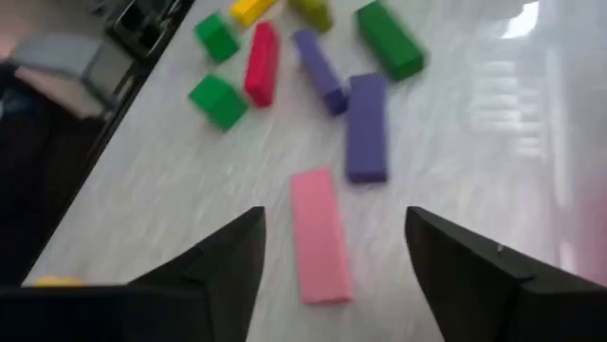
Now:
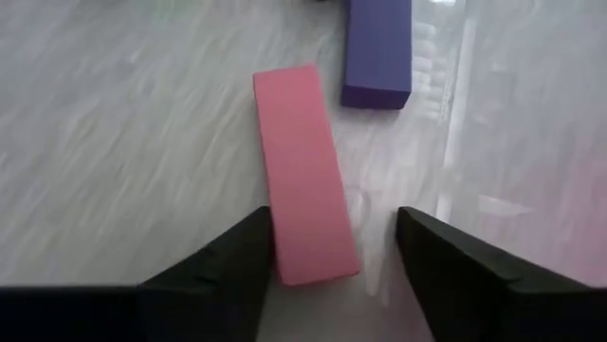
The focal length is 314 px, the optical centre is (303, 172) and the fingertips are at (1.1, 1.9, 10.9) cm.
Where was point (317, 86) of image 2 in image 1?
[328, 179]
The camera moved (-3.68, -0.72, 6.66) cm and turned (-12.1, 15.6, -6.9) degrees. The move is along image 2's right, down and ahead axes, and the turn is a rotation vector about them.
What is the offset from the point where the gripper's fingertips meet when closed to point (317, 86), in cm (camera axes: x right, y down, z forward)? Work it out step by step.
Same point in image 1: (328, 179)
Lens distortion: small
With the camera's turn undone = (328, 179) rotated by (12.1, -15.6, 6.9) degrees = (244, 109)
Shift in x = 244 - 317 = -73 px
Pixels from centre = 244 - 303 = -59 px
Depth = (focal length · move right - pixels from centre · move ahead) / shift = (314 · (-3.68) - (-59) · 6.66) / (-73) = (-1155.52 - (-392.94)) / (-73) = -762.58 / (-73) = 10.4 cm
Right of the camera = (x - centre x) · depth / focal length = (317 - 303) · 10.4 / 314 = 0.5 cm
Down from the camera = (y - centre y) · depth / focal length = (86 - 172) · 10.4 / 314 = -2.8 cm
From the fingertips = (right, down, depth) - fingertips = (0.5, -2.8, 10.4) - (1.1, 1.9, 10.9) = (-0.6, -4.7, -0.5) cm
If I closed now, would that point be between the fingertips? no
